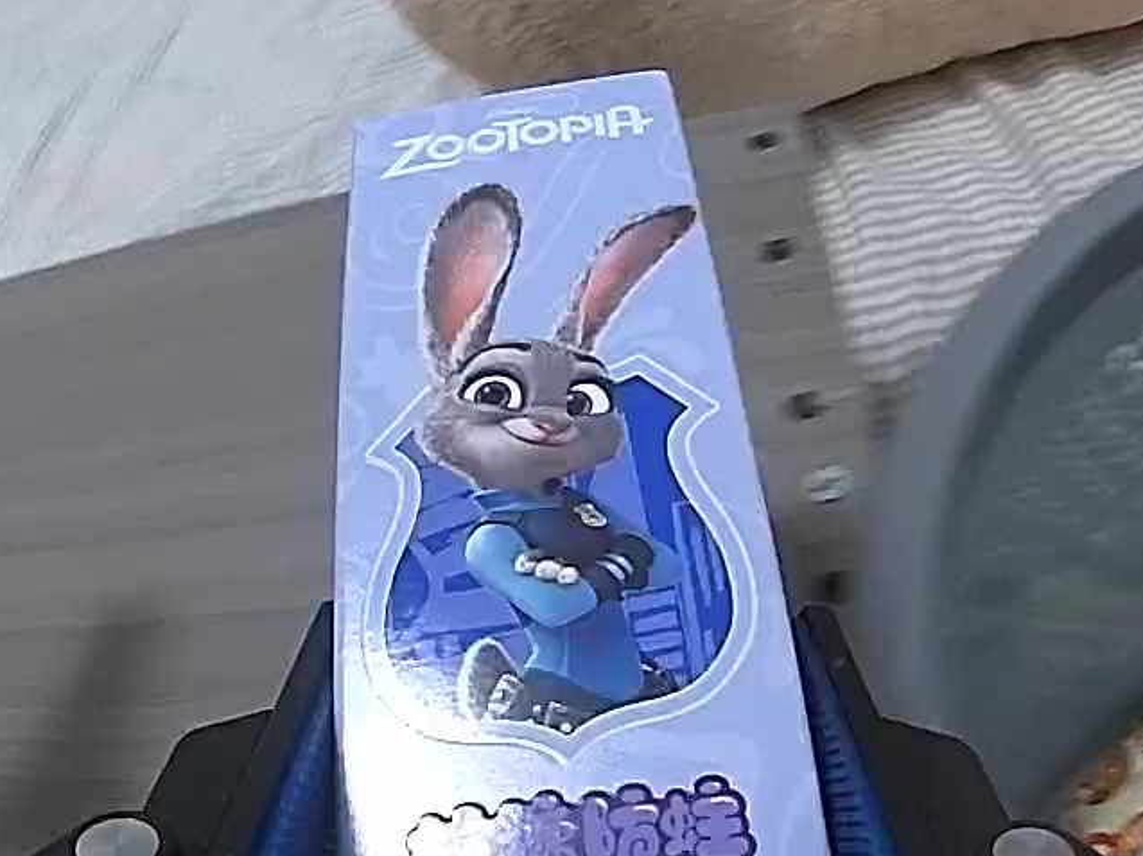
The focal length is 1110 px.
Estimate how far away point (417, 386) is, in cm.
11.5
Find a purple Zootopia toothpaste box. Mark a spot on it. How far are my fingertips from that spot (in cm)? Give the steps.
Where the fingertips would meet: at (582, 693), depth ≈ 12.9 cm
Purple Zootopia toothpaste box: at (587, 781), depth ≈ 9.1 cm
Ahead = object depth - fingertip depth = 9.1 - 12.9 = -3.8 cm
Right of the fingertips ≈ 0.0 cm
Down from the fingertips ≈ -0.3 cm
Total distance = √(ahead² + right² + down²) = √((-3.8)² + 0.0² + (-0.3)²) = 3.8 cm
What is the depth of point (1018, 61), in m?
0.460
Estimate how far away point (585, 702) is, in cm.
9.6
